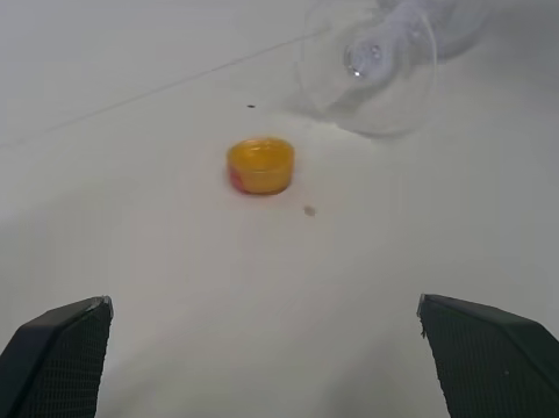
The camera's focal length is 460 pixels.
1. Depth of the cap from the viewer? Give it in meters.
0.202
2. need width of the cap
Give it in meters.
0.028
